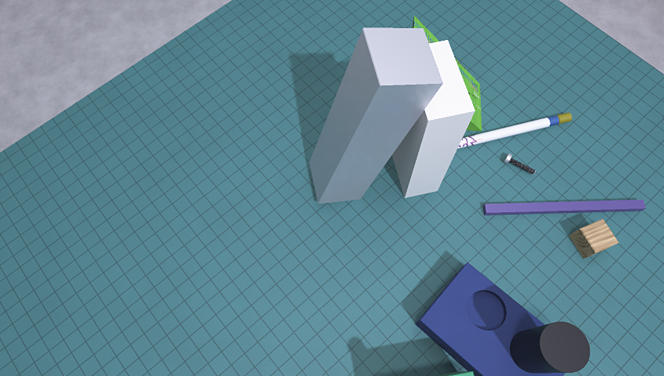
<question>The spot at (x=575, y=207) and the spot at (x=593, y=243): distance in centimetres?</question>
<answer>4.0 centimeters</answer>
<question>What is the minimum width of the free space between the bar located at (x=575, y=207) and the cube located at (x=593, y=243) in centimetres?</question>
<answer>1.3 centimeters</answer>
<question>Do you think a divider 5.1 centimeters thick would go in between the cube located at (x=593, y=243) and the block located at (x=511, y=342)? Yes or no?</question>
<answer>yes</answer>
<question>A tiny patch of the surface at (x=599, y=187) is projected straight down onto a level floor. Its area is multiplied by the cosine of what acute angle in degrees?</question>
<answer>0 degrees</answer>
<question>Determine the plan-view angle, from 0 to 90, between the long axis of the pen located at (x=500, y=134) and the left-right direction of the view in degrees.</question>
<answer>14 degrees</answer>
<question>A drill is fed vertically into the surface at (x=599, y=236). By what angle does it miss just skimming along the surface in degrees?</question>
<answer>90 degrees</answer>
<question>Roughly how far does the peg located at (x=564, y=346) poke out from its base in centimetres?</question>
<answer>5.8 centimeters</answer>
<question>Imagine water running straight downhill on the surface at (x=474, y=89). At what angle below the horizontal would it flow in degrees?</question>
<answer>50 degrees</answer>
